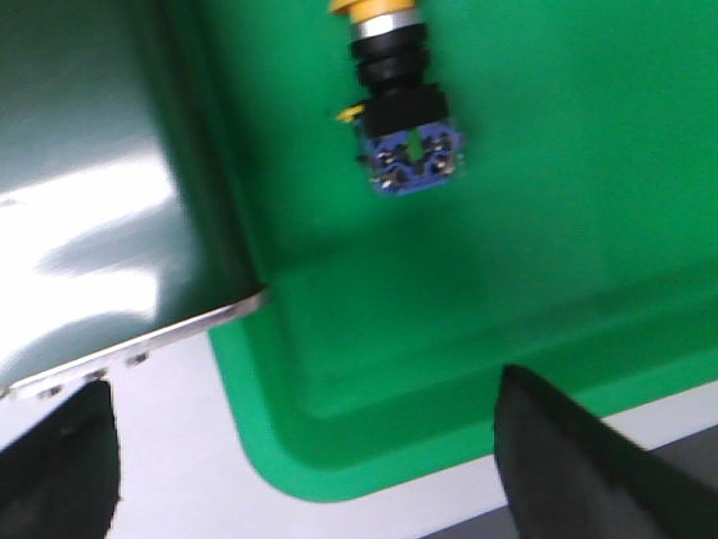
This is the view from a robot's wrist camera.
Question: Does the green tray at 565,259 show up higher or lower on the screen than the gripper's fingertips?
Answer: higher

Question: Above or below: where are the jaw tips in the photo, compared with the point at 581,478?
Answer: above

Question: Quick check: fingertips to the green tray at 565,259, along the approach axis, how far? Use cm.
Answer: 15.8 cm

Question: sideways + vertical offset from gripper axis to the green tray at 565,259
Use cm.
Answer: 10.9 cm to the right, 2.9 cm down

